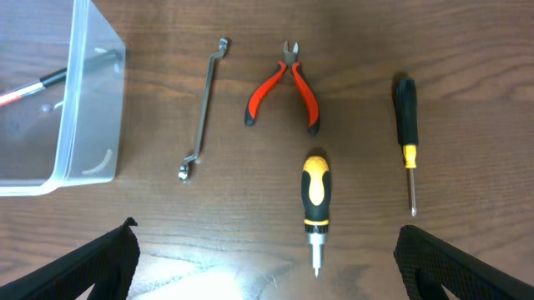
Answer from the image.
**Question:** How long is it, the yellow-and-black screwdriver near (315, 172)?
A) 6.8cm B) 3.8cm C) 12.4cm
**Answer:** C

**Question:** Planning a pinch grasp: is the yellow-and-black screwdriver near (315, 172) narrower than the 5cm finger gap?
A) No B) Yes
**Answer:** B

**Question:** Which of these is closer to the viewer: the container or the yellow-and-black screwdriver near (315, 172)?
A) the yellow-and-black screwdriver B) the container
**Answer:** B

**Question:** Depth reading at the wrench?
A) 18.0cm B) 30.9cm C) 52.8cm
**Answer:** B

